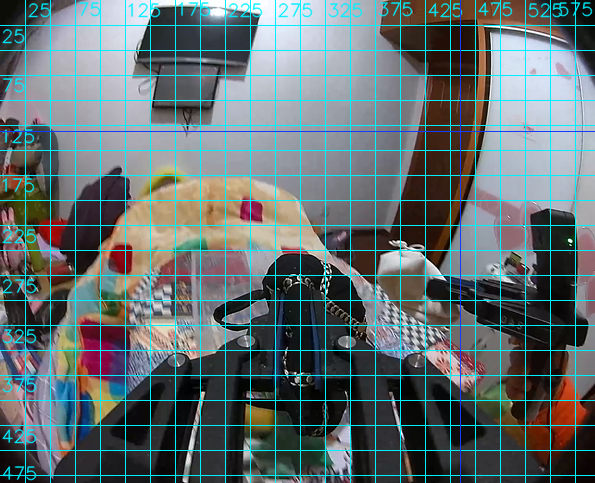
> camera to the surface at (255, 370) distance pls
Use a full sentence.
The distance from the camera to the surface at (255, 370) comes out to 2.6 in.
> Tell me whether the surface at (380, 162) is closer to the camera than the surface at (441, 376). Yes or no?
no
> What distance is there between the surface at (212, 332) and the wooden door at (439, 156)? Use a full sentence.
From the surface at (212, 332) to the wooden door at (439, 156) it is 88.5 in.
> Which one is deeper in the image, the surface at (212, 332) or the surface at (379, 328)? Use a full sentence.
As for the surface at (379, 328) and the surface at (212, 332), the farther away is the surface at (379, 328).
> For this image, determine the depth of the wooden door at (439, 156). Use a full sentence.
The depth at the wooden door at (439, 156) is 68.6 in.
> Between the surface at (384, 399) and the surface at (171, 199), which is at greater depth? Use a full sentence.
For the surface at (384, 399) versus the surface at (171, 199), the deeper object is the surface at (171, 199).
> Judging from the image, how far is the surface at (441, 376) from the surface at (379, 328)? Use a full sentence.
The surface at (441, 376) and the surface at (379, 328) are 13.8 in apart.
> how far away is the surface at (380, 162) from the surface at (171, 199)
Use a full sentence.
From the surface at (171, 199) to the surface at (380, 162) it is 75.5 in.
